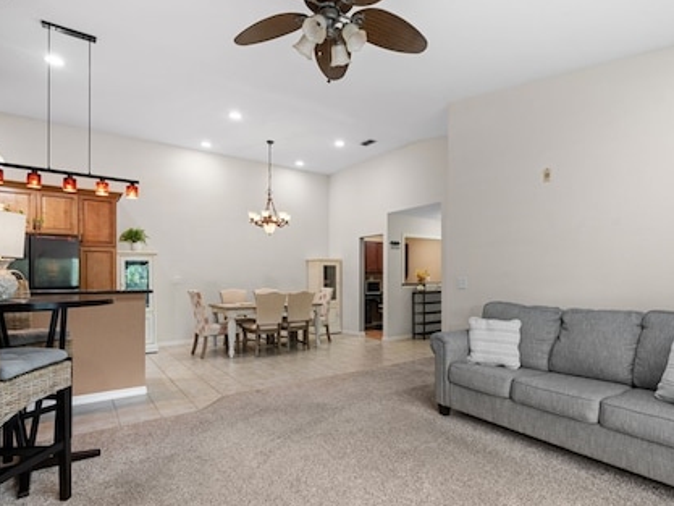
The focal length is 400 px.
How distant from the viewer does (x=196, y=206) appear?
7.44m

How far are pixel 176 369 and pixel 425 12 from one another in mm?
4779

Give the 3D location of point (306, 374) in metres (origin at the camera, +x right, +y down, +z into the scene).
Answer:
(-0.34, 1.47, 4.79)

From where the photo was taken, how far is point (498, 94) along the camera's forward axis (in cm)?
421

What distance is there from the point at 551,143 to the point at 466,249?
1.39 meters

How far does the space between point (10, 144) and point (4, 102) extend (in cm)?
69

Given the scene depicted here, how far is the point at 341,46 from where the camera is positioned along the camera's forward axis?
2533mm

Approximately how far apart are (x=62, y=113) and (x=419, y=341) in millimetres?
6327

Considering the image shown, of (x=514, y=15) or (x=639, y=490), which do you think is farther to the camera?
(x=514, y=15)

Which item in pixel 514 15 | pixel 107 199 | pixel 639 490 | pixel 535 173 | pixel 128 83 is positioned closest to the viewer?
pixel 639 490

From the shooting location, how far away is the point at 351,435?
2.90 meters

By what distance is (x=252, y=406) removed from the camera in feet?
11.9

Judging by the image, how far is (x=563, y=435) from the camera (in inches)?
94.3

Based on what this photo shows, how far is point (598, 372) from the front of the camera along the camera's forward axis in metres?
2.69

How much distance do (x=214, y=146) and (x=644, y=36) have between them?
19.9ft

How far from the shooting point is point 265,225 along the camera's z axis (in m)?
6.92

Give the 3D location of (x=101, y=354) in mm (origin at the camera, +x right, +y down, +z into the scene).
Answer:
(-2161, 965, 3934)

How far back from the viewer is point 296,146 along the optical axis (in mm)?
6901

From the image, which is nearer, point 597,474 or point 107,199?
point 597,474

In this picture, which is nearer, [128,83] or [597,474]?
[597,474]

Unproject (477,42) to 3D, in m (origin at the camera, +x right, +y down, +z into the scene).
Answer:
(1.22, -1.78, 3.39)

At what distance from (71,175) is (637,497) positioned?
549 cm

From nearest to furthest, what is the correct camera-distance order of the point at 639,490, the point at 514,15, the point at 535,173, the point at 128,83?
the point at 639,490
the point at 514,15
the point at 535,173
the point at 128,83
